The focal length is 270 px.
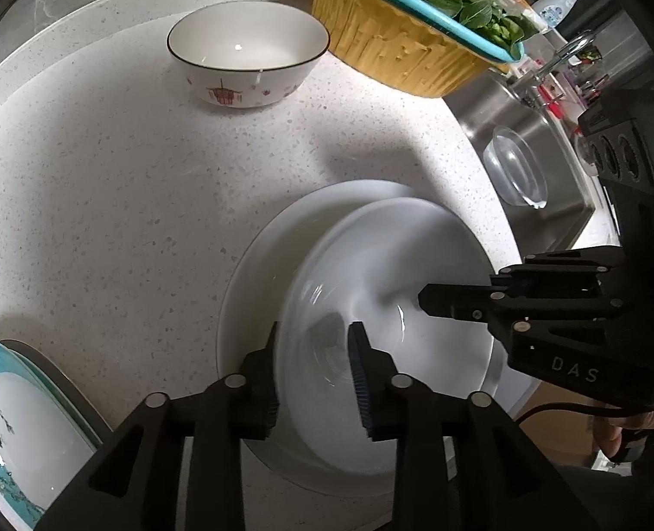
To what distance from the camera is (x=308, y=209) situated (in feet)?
0.412

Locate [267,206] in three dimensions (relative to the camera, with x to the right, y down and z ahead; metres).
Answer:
(-0.046, -0.046, 0.201)

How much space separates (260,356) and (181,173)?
6.61 inches

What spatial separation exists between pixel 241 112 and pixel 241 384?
0.231m

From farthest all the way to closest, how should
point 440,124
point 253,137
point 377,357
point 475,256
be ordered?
point 440,124
point 253,137
point 475,256
point 377,357

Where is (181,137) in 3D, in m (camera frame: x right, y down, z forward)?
(-0.125, -0.112, 0.188)

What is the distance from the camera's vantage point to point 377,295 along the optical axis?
0.168m

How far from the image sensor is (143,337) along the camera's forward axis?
0.503 feet

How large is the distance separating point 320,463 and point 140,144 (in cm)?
27.0

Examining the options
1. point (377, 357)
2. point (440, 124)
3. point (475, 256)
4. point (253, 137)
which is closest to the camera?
point (377, 357)

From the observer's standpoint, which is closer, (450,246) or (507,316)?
(507,316)

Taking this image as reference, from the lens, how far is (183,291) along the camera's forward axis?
6.68 inches

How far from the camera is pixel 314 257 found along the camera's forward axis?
112 millimetres

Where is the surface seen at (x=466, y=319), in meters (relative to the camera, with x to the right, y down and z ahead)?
(0.082, 0.031, 0.138)

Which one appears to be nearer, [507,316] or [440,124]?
[507,316]

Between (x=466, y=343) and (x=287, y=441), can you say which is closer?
(x=287, y=441)

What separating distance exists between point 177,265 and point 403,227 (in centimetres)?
15.4

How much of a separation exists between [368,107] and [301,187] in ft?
0.451

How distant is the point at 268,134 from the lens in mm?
213

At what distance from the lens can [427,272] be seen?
0.534ft

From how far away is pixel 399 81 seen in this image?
265 mm

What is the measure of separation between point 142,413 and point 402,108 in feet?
1.154

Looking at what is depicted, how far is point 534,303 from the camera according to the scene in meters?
0.098
